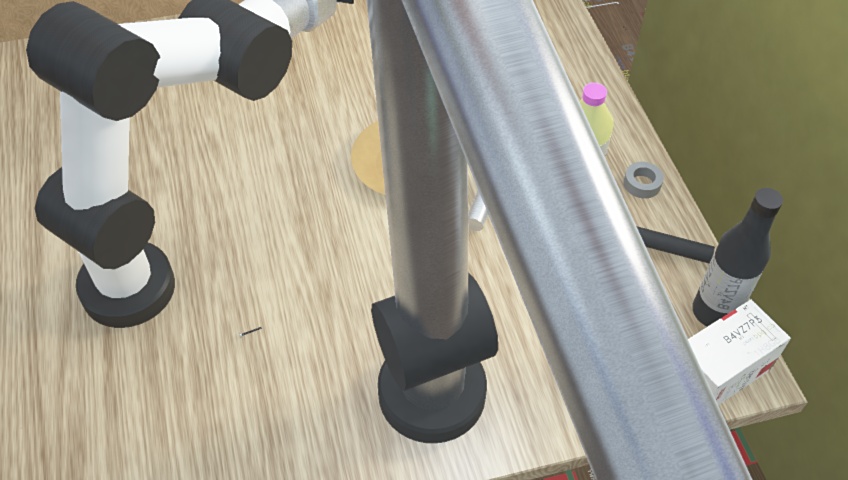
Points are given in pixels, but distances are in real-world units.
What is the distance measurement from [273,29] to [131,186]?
1.385 feet

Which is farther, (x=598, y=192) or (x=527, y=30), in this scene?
(x=527, y=30)

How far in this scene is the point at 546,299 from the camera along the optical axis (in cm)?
51.1

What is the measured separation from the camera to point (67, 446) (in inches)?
42.90

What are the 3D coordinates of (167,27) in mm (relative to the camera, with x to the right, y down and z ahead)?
(-277, -229, 996)

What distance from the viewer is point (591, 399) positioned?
1.612 feet

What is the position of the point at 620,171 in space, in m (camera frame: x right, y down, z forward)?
(0.288, -0.100, 1.353)

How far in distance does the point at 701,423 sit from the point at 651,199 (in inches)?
34.55

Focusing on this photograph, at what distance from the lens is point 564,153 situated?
1.718ft

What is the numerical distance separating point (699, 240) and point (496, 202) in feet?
2.67

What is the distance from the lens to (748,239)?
1.06 meters

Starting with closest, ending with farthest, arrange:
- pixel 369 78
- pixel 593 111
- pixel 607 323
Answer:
pixel 607 323 < pixel 593 111 < pixel 369 78

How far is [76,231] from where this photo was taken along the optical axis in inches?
41.32

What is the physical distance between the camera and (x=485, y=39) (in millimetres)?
548

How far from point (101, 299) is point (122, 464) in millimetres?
217

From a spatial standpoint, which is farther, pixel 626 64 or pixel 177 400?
pixel 626 64

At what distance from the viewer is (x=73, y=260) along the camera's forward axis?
4.105 ft
